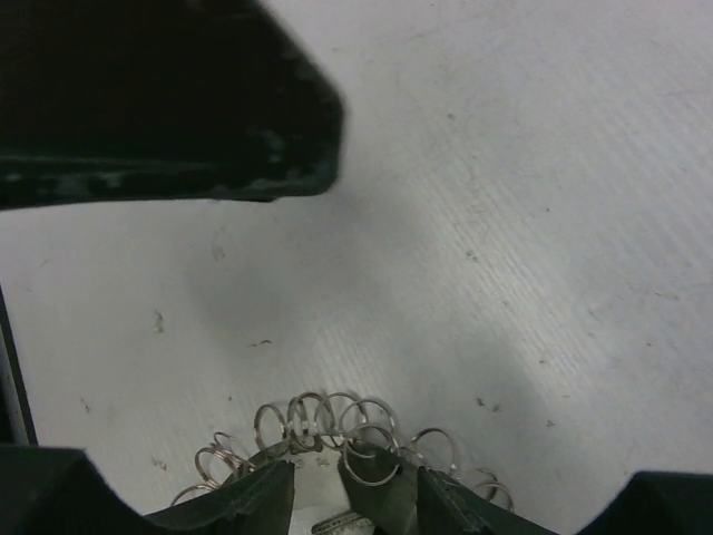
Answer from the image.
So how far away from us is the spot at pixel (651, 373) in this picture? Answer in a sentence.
The range from the camera to the spot at pixel (651, 373) is 15.2 cm.
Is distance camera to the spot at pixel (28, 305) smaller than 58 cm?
Yes
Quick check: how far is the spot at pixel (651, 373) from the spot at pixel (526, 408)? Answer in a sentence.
Going straight from the spot at pixel (651, 373) to the spot at pixel (526, 408) covers 4.4 cm.
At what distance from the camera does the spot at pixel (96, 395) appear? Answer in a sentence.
The z-distance from the camera to the spot at pixel (96, 395) is 21.6 cm.
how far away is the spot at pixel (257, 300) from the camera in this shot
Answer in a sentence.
The z-distance from the camera to the spot at pixel (257, 300) is 19.9 cm.
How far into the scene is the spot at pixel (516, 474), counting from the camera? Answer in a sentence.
In camera coordinates, the spot at pixel (516, 474) has a depth of 15.8 cm.
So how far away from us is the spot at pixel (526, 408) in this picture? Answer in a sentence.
As far as I can tell, the spot at pixel (526, 408) is 16.1 cm from the camera.
